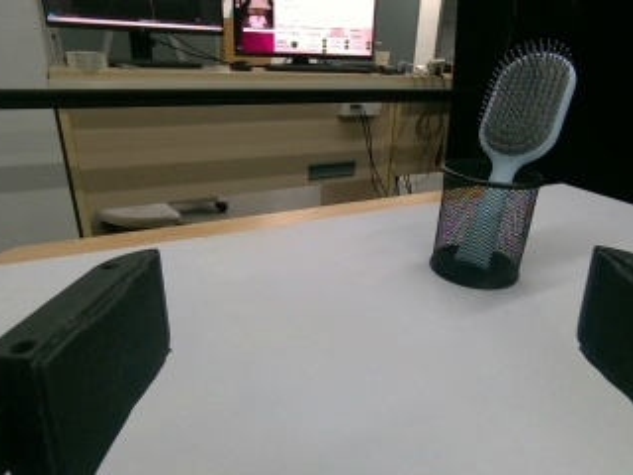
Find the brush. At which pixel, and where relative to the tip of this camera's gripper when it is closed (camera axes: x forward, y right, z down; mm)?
[521, 109], offset (269, 173, -123)

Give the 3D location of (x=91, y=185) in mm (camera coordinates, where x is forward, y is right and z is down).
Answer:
(1346, -697, -163)

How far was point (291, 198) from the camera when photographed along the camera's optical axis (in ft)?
7.029

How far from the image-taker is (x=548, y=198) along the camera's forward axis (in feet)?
2.051

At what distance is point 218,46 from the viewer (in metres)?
1.886

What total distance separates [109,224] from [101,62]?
842mm

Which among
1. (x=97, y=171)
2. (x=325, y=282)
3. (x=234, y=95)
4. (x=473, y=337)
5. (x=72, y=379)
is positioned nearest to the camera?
(x=72, y=379)

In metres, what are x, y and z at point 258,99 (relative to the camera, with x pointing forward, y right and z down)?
(1.153, -0.155, -0.368)

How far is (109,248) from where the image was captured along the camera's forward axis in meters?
0.475

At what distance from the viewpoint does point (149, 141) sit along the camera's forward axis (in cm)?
136.9

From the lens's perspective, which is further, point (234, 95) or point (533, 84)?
point (234, 95)

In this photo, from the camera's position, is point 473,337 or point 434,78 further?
point 434,78

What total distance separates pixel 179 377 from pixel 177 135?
1.265 m

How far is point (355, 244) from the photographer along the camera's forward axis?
18.09 inches

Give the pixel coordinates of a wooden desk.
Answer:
[232, 129]

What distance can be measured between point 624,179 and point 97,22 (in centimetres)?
170.5

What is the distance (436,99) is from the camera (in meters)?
1.446

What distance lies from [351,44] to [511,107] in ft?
5.272

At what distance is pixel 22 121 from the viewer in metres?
1.176
